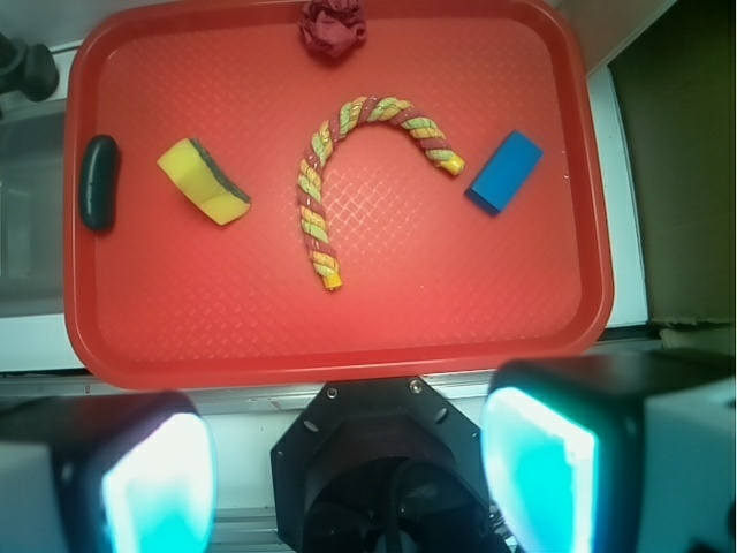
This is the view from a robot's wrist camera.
What's the depth of the point at (225, 254) in this frame in metres? No need to be exact. 0.28
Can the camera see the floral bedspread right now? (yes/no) no
Estimate depth: the red tray near (347, 334). I need it in metres. No need to be exact. 0.28
